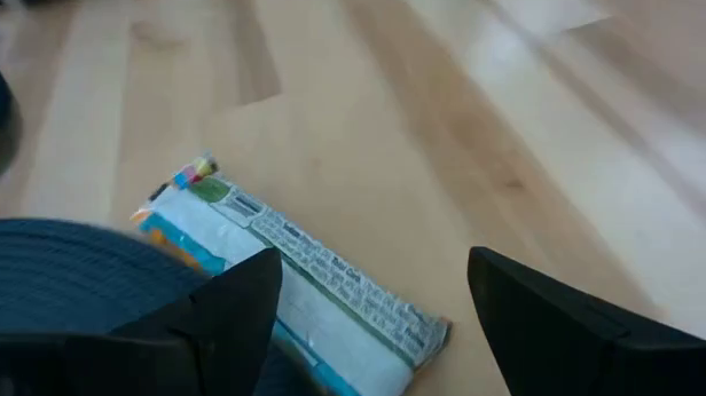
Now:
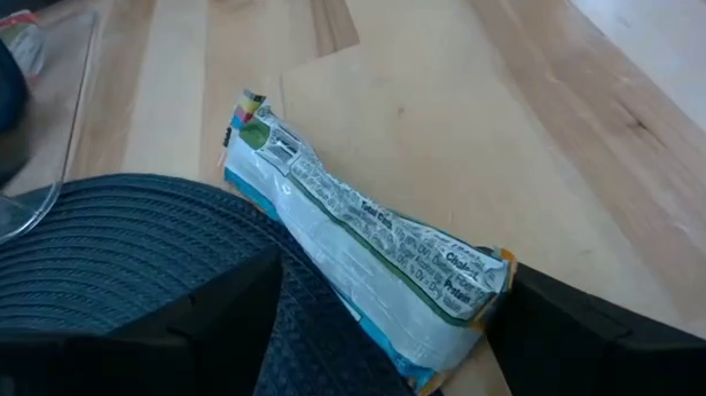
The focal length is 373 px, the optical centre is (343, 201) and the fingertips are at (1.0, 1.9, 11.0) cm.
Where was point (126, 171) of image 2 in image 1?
[24, 214]
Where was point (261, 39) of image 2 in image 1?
[185, 82]
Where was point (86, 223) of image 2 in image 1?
out of view
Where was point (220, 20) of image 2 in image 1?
[143, 57]
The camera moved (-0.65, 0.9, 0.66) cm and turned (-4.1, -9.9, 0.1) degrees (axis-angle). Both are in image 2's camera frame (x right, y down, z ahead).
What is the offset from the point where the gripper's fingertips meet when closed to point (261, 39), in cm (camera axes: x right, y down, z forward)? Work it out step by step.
Match in image 1: (185, 82)
Lens distortion: small
Without the rotation = (185, 82) rotated by (4.1, 9.9, -0.1) degrees = (253, 60)
Parallax in y = 60 - 39 = 21 px
Pixels from centre = 60 - 201 = -141 px
Depth = (focal length * move down - pixels from centre * move ahead) / parallax = (373 * 0.9 - (-141) * 0.66) / 21 = (335.7 - (-93.06)) / 21 = 428.76 / 21 = 20.4 cm
Right of the camera = (x - centre x) * depth / focal length = (261 - 343) * 20.4 / 373 = -4.5 cm
Down from the camera = (y - centre y) * depth / focal length = (39 - 201) * 20.4 / 373 = -8.9 cm
From the fingertips = (right, down, depth) - fingertips = (-4.5, -8.9, 20.4) - (1.0, 1.9, 11.0) = (-5.5, -10.8, 9.4) cm
Would closing now pinch that exact spot? no
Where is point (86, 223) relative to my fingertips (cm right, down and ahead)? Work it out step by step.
Match in image 1: out of view, so can't triangulate
Estimated depth ≈ 16.6 cm
Right of the camera ≈ -11.6 cm
Down from the camera ≈ 1.0 cm
From the fingertips = (right, down, depth) - fingertips = (-11.6, 1.0, 16.6) - (1.0, 1.9, 11.0) = (-12.6, -0.9, 5.6) cm
Would closing now pinch that exact spot? no
